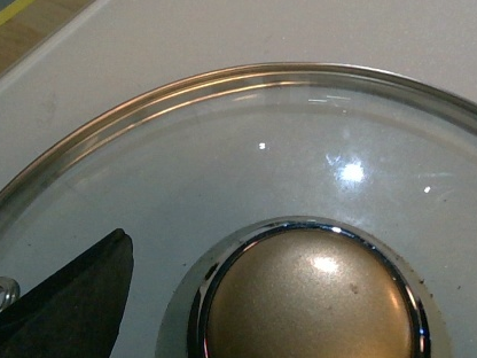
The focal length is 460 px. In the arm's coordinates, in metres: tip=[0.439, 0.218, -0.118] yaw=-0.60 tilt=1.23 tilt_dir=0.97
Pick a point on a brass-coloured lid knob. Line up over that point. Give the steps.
Brass-coloured lid knob: at (310, 332)
Spot straight below the gripper: (320, 249)
Error right in the image ≈ -0.004 m
Error up in the image ≈ -0.022 m
Image right, in the arm's axes = (cos(yaw), sin(yaw)) = (cos(-0.60), sin(-0.60)) = (0.825, -0.565)
Image up, in the arm's axes = (-sin(yaw), cos(yaw)) = (0.565, 0.825)
Move = error right * image right + error up * image up = -0.004 * (0.825, -0.565) + (-0.022) * (0.565, 0.825) = (-0.016, -0.016) m
Target = tip + move = (0.439, 0.218) + (-0.016, -0.016) = (0.423, 0.202) m
Length of the move = sqrt((-0.016)^2 + (-0.016)^2) = 0.023 m
Lined up before the move (within 0.02 m)? 0.023 >= 0.02, so no
